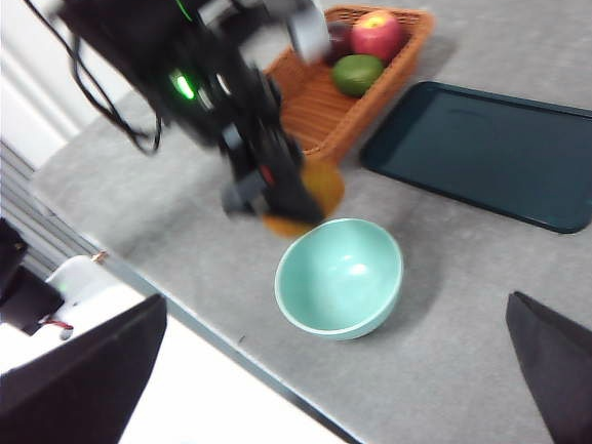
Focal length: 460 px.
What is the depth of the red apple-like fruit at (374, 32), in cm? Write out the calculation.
Real span ≈ 7.2 cm
Edges: (354, 25), (403, 43)
Span in pixels = √((403 − 354)² + (43 − 25)²) = 52 px
Depth = focal length × real span ÷ span in pixels = 460 × 7.2 ÷ 52 = 63.7 cm
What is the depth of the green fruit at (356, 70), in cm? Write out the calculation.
Real span ≈ 5.9 cm
Edges: (339, 90), (370, 56)
Span in pixels = √((370 − 339)² + (90 − 56)²) = 46 px
Depth = focal length × real span ÷ span in pixels = 460 × 5.9 ÷ 46 = 59.0 cm
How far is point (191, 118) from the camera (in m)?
0.310
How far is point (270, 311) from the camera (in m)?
0.484
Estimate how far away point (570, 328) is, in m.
0.099
